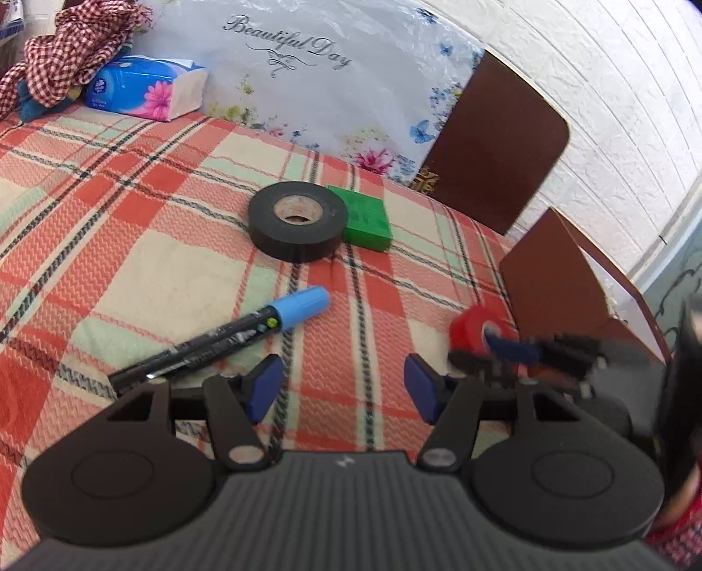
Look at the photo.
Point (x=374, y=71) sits 351 mm from the camera.
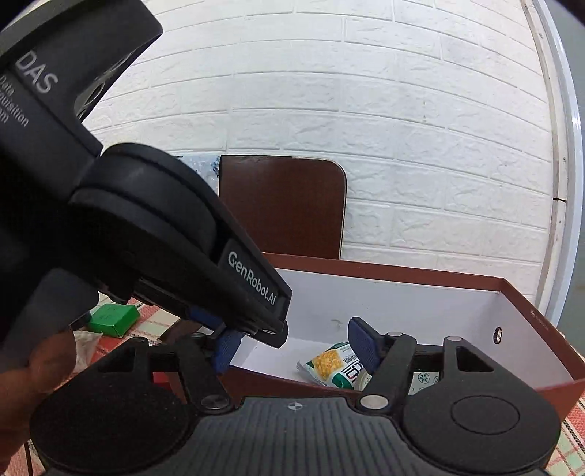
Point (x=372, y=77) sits 386 mm from the camera.
